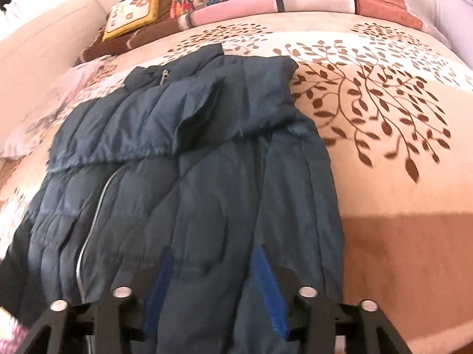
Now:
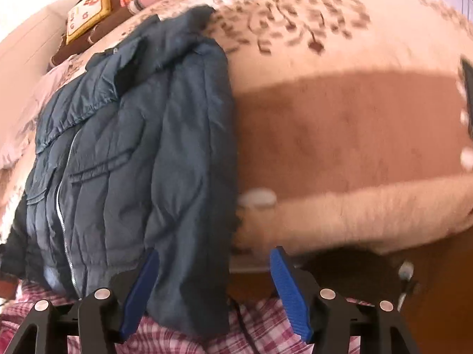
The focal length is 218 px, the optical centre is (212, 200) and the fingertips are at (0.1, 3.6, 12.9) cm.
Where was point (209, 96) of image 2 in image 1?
[320, 224]
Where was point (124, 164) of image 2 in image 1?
[196, 278]
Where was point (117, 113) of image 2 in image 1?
[178, 185]
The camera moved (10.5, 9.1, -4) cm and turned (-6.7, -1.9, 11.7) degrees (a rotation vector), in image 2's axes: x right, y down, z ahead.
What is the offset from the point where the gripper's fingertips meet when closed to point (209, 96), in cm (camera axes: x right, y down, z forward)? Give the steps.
In image 1: (320, 224)
Lens distortion: too large to triangulate
Estimated depth ≈ 21.1 cm
Right of the camera ≈ -0.3 cm
Down from the camera ≈ -11.0 cm
Offset = (right, down, depth) - fingertips = (-0.3, -11.0, 21.1) - (0.1, 3.6, 12.9) = (-0.4, -14.6, 8.2) cm
Between the fingers? no
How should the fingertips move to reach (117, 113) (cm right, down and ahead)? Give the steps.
In image 1: (178, 185)
Lens distortion: too large to triangulate
Estimated depth ≈ 28.0 cm
Right of the camera ≈ -13.9 cm
Down from the camera ≈ -12.7 cm
Offset = (right, down, depth) - fingertips = (-13.9, -12.7, 28.0) - (0.1, 3.6, 12.9) = (-14.0, -16.3, 15.1) cm
Between the fingers? no
